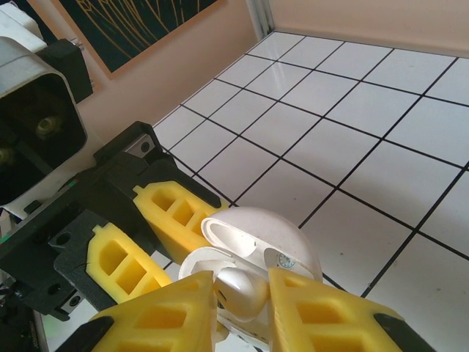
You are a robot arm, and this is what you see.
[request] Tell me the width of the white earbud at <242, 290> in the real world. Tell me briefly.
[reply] The white earbud at <242, 290> is approximately 1.6 cm in width.
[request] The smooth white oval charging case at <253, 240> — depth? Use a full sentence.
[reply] From the viewpoint of this photo, the smooth white oval charging case at <253, 240> is 9.9 cm away.
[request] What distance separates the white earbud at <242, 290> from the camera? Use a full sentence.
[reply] The distance from the camera to the white earbud at <242, 290> is 8.1 cm.
